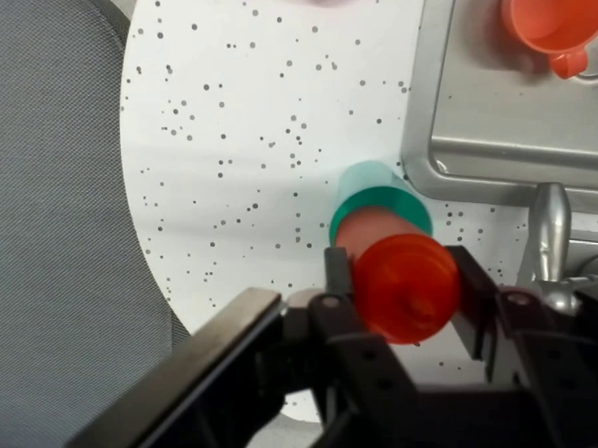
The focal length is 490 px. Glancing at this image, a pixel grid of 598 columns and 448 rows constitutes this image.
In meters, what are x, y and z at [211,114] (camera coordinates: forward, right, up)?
(0.278, -0.049, 0.062)

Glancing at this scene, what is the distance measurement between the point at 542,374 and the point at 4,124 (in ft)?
1.373

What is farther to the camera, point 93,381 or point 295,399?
point 93,381

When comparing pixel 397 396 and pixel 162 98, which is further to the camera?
pixel 162 98

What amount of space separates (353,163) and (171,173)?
0.356ft

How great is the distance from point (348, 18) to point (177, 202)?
14.4 cm

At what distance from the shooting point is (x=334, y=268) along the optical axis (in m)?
0.147

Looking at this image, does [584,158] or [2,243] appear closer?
[584,158]

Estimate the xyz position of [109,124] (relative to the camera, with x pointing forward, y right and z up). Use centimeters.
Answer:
(37.6, -14.4, 7.6)

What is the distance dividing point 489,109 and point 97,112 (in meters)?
0.285

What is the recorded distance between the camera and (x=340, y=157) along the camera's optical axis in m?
0.278

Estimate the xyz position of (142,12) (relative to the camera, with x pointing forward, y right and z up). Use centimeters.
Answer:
(26.3, -8.3, 11.3)

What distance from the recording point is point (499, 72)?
0.315 meters

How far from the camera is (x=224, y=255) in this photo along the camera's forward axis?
0.307m

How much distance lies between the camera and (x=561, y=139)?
32.5 centimetres

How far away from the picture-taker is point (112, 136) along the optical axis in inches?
14.89

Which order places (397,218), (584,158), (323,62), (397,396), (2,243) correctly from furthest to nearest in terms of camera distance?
(2,243) → (584,158) → (323,62) → (397,218) → (397,396)

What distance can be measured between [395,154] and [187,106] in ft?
0.398

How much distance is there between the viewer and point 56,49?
366 millimetres

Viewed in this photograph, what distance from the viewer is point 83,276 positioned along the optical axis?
1.389ft

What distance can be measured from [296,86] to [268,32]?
0.031 meters

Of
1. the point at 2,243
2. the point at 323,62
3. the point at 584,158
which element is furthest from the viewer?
the point at 2,243

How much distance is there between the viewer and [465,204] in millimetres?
280
